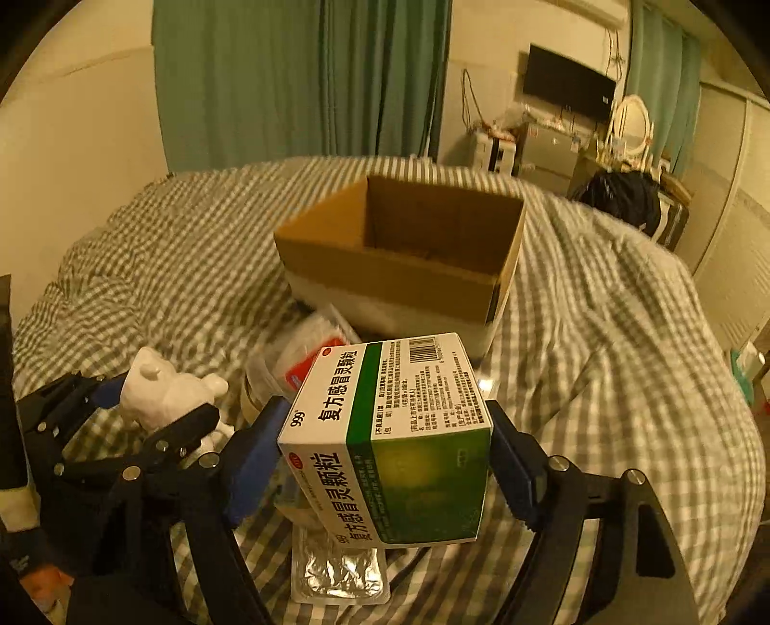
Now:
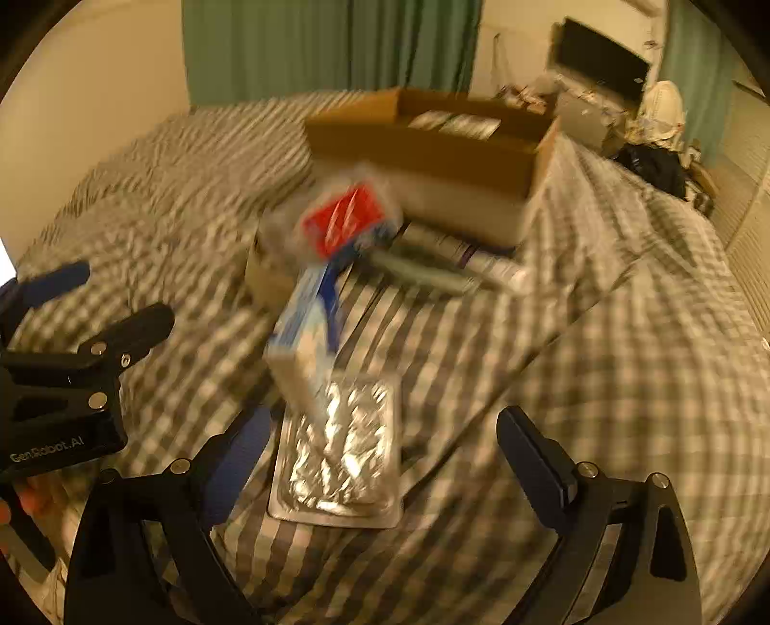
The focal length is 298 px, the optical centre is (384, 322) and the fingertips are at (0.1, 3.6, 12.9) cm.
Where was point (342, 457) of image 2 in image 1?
[342, 558]
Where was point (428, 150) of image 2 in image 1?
[397, 280]
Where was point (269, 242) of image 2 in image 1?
[254, 379]
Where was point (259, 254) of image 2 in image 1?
[248, 389]
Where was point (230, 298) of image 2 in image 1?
[232, 423]
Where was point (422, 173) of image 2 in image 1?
[392, 302]
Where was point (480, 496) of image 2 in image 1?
[448, 581]
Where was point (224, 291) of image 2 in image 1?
[225, 419]
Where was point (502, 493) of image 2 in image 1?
[463, 582]
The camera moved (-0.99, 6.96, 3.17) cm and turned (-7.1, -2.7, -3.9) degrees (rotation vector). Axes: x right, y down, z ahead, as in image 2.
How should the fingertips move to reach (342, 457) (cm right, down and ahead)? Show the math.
Same point in image 1: (342, 558)
Lens distortion: too large to triangulate
Depth ≈ 14.7 cm
Right of the camera ≈ -2.2 cm
Down from the camera ≈ 7.2 cm
From the fingertips = (right, down, depth) - fingertips = (-2.2, 7.2, 14.7) - (0.1, 3.6, 12.9) = (-2.3, 3.6, 1.8) cm
Between the fingers? no
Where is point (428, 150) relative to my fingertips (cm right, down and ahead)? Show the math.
Same point in image 1: (397, 280)
Lens distortion: too large to triangulate
Depth ≈ 19.7 cm
Right of the camera ≈ 3.3 cm
Down from the camera ≈ -13.1 cm
From the fingertips = (right, down, depth) - fingertips = (3.3, -13.1, 19.7) - (0.1, 3.6, 12.9) = (3.2, -16.7, 6.8) cm
Between the fingers? no
